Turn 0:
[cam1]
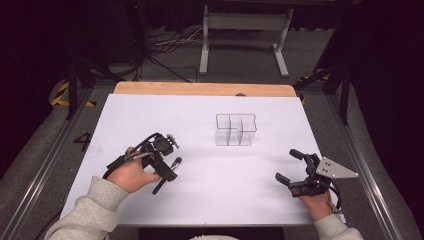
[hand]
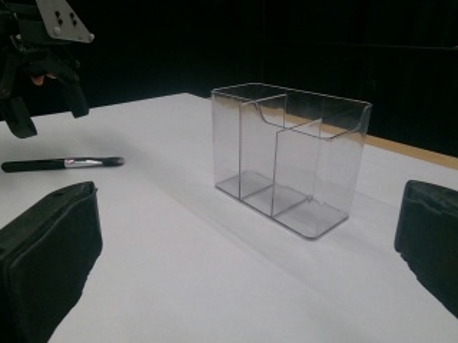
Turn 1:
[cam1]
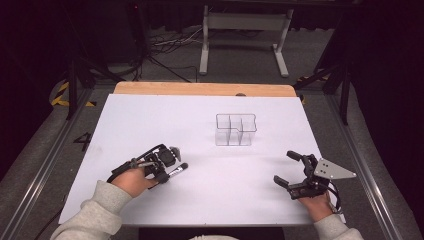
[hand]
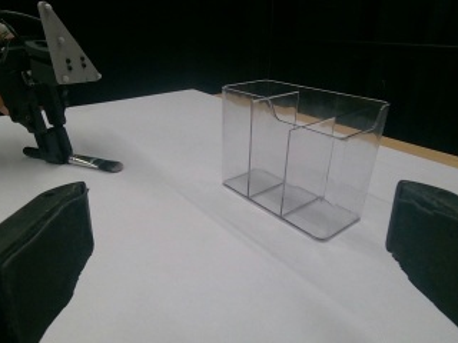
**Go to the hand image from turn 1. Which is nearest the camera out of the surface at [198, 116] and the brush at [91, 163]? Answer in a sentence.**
I'd say the brush at [91, 163].

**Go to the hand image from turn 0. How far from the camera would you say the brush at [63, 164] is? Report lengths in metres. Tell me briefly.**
Estimated at 0.37m.

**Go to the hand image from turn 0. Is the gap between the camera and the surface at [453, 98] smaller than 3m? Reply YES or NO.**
YES

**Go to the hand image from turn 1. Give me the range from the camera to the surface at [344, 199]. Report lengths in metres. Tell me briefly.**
Depth: 0.24m.

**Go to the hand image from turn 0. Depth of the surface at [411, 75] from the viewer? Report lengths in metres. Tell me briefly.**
Maybe 1.76m.

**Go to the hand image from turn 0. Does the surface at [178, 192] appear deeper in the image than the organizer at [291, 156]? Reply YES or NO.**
YES

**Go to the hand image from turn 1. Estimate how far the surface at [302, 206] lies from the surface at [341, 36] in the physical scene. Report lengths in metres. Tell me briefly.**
Roughly 1.50m.

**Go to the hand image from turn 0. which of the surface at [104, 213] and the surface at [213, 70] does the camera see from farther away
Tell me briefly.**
The surface at [213, 70], I'd say.

